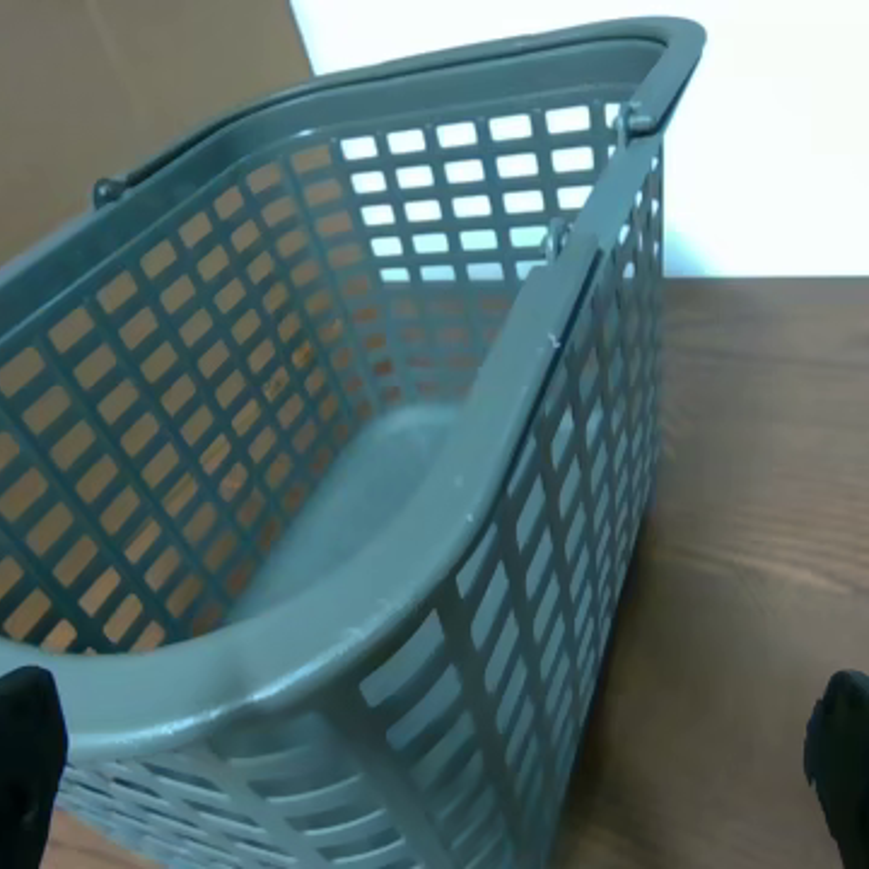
Query: What's the range from the camera to the basket @ (259,486)? (Unit: inches)
Result: 19.8 inches
Query: Operator check: the basket @ (259,486) left or right of TCP?
Result: left
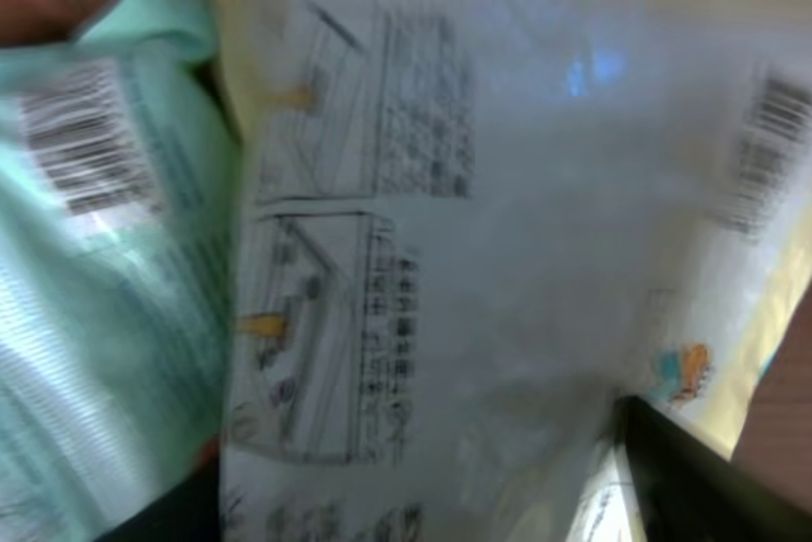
Query: What's the range from the camera to the green packet @ (60,226)? (Unit: inches)
Result: 3.2 inches
Query: Operator check: the green packet @ (60,226) left or right of TCP?
Result: left
